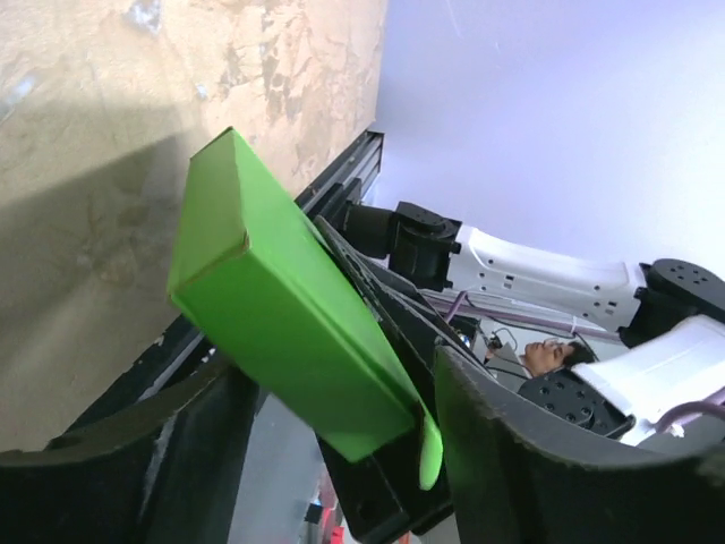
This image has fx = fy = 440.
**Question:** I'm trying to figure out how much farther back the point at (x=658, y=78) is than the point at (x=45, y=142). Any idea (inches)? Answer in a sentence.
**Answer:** My estimate is 19.8 inches.

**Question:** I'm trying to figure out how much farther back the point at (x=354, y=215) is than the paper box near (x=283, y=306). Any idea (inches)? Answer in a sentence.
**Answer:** My estimate is 17.0 inches.

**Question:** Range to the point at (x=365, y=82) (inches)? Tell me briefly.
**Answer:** Roughly 23.0 inches from the viewpoint.

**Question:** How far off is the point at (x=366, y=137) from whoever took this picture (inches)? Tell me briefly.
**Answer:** Depth: 28.0 inches.

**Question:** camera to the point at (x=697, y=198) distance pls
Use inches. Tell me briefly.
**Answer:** About 27.9 inches.

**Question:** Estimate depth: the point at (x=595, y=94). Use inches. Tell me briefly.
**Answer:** 26.4 inches from the camera.

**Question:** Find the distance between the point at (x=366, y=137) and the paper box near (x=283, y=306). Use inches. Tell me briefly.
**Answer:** About 25.7 inches apart.

